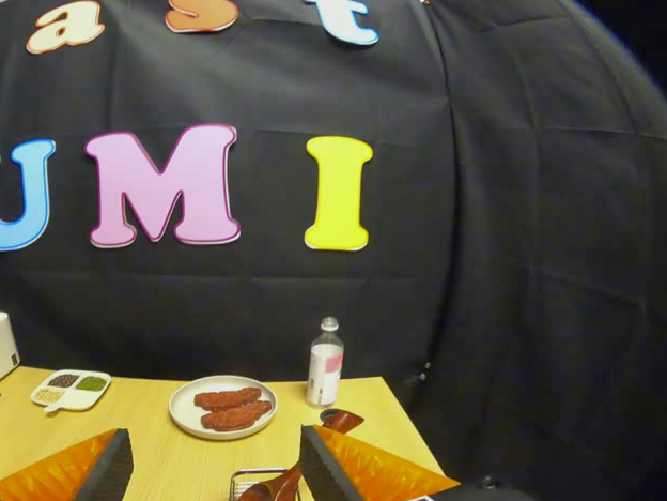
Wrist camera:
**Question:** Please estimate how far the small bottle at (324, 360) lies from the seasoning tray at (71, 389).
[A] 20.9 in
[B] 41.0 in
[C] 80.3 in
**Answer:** A

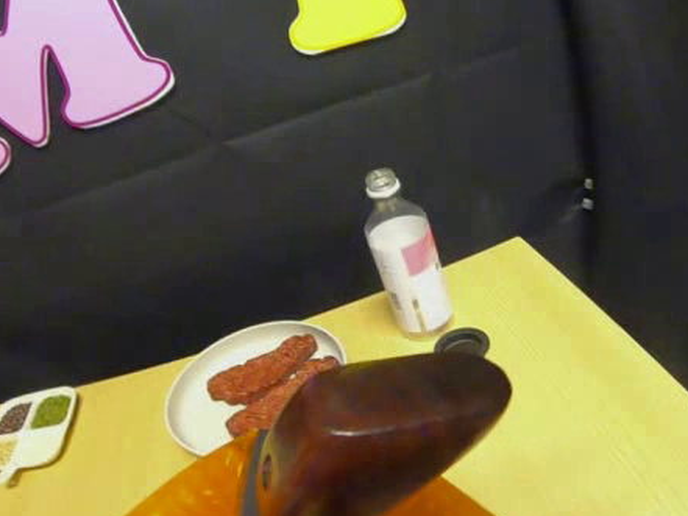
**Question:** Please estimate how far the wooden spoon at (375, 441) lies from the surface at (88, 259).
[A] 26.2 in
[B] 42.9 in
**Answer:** A

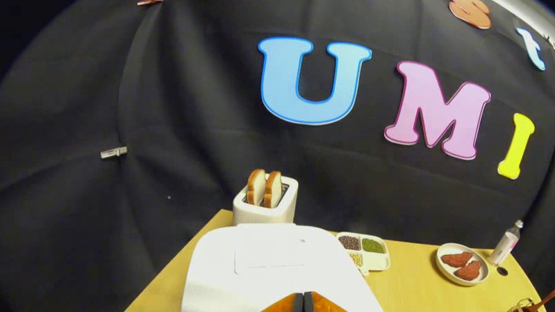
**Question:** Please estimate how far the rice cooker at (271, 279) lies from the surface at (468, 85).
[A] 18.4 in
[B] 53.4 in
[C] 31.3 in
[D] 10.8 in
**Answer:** C

